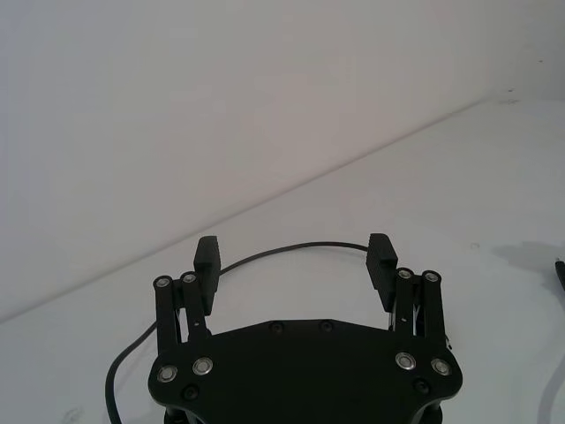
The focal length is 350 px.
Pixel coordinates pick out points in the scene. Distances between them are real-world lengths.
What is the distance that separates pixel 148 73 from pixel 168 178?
0.432 ft

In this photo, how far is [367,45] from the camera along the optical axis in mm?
502

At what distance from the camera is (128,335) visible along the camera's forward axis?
363 millimetres

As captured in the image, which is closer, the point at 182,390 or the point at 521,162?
the point at 182,390

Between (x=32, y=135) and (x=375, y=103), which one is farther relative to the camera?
(x=375, y=103)

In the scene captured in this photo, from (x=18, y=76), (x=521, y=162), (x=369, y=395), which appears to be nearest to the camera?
(x=369, y=395)

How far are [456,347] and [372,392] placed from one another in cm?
20.7

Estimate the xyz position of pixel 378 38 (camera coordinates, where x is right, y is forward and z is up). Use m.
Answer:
(0.141, 0.505, 0.256)

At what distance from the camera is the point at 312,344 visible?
4.23 inches

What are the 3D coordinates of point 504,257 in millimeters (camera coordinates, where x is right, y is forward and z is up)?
(206, 318, -41)

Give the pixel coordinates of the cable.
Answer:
(305, 246)

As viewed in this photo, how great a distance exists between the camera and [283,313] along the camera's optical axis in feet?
1.099

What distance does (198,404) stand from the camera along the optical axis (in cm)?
9.1

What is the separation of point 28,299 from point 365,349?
1.524ft

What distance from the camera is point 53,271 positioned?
425mm

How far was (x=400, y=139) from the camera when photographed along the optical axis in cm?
60.9

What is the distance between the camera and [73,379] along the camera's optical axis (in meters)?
0.329

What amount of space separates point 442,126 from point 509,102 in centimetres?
17.2
